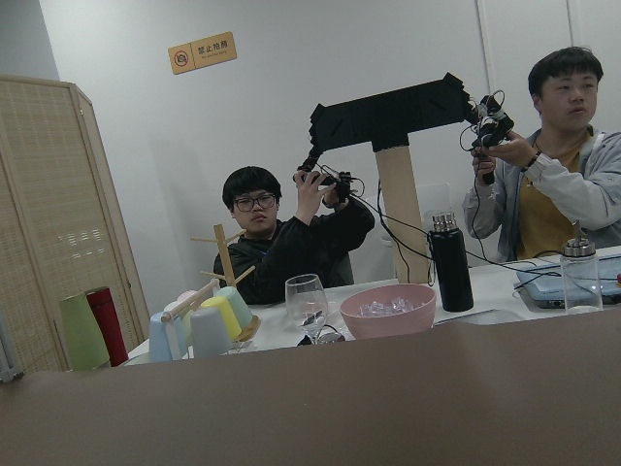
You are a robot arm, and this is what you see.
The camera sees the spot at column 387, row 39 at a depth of 2.4 m.
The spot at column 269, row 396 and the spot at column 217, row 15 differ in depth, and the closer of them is the spot at column 269, row 396.
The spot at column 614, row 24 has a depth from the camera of 2.2 m.
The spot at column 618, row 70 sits 2.2 m from the camera.
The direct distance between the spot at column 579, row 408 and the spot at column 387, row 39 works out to 2.3 m.
